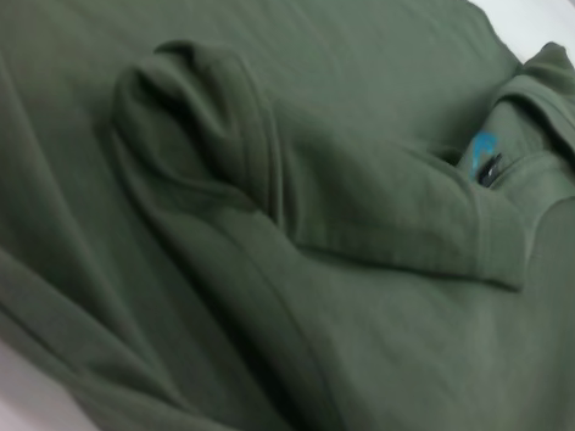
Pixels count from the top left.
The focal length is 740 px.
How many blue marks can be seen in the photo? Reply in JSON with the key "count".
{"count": 1}
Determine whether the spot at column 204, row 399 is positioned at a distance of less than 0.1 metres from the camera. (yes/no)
no
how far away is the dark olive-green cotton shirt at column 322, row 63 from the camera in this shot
About 0.376 metres from the camera.
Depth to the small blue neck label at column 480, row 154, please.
That's 0.415 metres.
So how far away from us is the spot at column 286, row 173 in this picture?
Roughly 0.280 metres.
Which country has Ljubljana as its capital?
Slovenia
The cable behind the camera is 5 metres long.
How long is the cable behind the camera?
The cable is 5 metres long.
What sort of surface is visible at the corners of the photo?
A plain, pale whitish surface shows at the corners.
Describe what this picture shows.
A slightly blurry close-up of a rumpled olive-green shirt, with a sleeve folded across it and a blue mark inside the collar.
